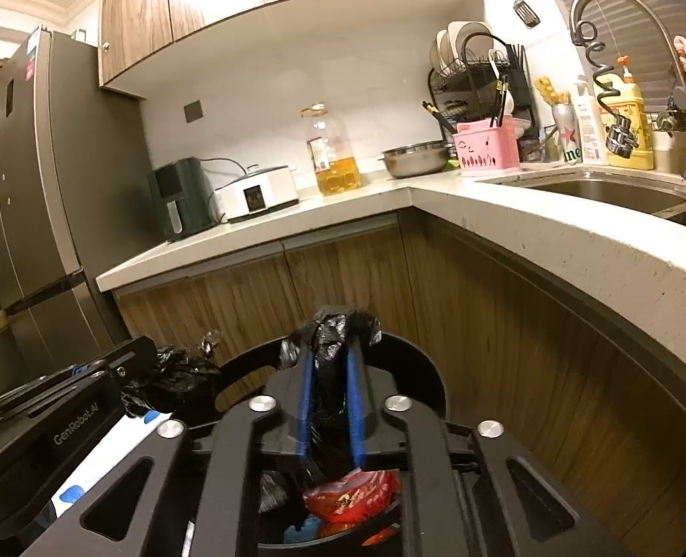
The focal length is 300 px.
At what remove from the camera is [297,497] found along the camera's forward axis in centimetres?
31.9

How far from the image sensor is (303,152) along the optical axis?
3.833ft

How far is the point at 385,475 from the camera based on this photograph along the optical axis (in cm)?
30.2

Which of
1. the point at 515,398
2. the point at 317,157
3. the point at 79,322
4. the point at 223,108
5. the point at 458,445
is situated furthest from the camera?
the point at 223,108

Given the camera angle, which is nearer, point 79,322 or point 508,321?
point 508,321

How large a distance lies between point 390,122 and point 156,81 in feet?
3.497

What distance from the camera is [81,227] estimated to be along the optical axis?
68.2cm

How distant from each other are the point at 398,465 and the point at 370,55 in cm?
141.1

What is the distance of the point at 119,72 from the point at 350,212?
1.064 meters

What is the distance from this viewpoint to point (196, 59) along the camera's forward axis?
88.8 centimetres

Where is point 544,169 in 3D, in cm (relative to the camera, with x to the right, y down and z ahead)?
(49.9, -26.3, 57.8)

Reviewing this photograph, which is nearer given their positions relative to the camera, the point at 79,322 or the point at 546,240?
the point at 546,240

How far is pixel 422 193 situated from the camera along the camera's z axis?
57.6cm

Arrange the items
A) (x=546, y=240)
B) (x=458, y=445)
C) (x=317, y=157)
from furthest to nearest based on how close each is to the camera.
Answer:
1. (x=317, y=157)
2. (x=546, y=240)
3. (x=458, y=445)

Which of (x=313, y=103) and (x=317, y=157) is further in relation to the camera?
(x=313, y=103)

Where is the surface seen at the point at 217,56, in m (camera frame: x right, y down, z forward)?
(-0.522, -0.946, 0.931)

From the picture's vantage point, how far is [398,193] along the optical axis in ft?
2.251

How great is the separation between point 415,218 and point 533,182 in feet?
1.010

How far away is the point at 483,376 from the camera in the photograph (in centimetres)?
50.4

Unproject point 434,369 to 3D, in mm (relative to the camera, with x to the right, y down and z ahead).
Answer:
(68, 67, 208)

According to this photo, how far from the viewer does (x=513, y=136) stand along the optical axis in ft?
1.801

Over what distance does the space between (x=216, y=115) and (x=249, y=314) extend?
92.1 cm

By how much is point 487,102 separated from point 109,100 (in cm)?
143.5
